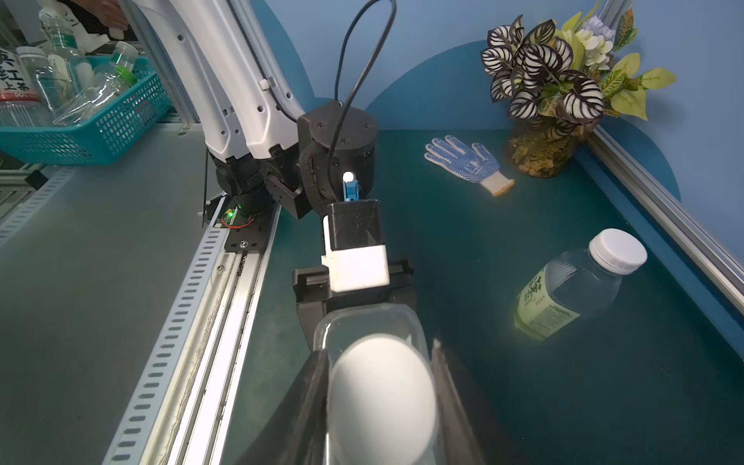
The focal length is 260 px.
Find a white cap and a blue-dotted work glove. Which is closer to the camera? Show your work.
White cap: at (616, 249), depth ≈ 25.3 cm
Blue-dotted work glove: at (471, 163), depth ≈ 64.9 cm
Comparison: 25.3 < 64.9
Answer: white cap
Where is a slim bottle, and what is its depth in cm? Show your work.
Location: (574, 288)
Edges: (513, 321), (644, 248)
Apparent size = √((644 − 513)² + (321 − 248)²) = 150 px
True size ≈ 17.9 cm
Distance = focal length × true size ÷ apparent size = 260 × 17.9 ÷ 150 = 31.0 cm
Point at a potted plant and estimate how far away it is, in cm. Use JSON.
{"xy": [556, 73], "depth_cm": 43.6}
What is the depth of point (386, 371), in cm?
8.3
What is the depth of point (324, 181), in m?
0.23
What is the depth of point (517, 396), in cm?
34.6
